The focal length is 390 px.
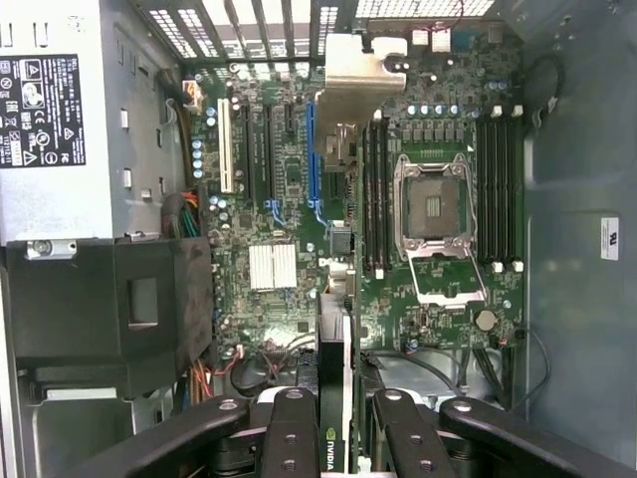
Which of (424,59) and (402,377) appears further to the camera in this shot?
(402,377)

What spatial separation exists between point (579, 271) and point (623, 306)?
4.8cm

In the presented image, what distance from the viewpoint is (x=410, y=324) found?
1.261 feet

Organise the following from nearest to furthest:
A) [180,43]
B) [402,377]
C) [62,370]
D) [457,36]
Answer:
1. [62,370]
2. [180,43]
3. [457,36]
4. [402,377]

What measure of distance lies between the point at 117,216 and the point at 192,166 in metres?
0.146

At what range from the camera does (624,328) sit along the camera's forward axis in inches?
10.68

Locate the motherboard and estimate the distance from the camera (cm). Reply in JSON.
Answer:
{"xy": [290, 199], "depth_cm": 38.0}

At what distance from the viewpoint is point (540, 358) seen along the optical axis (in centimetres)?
37.0

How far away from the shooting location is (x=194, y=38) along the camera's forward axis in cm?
32.2

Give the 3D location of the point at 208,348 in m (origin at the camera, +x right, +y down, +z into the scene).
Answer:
(-0.101, 0.096, 0.360)

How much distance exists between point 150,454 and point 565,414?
0.380m

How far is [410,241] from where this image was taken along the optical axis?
38.1 centimetres

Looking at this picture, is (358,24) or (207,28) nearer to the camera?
(207,28)

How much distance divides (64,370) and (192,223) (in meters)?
0.151

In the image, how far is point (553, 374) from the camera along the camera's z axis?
0.352 metres

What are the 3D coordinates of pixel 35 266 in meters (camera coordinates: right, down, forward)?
(-0.170, 0.014, 0.233)

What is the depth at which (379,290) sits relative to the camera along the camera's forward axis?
38.7 centimetres

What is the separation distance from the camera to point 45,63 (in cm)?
22.6
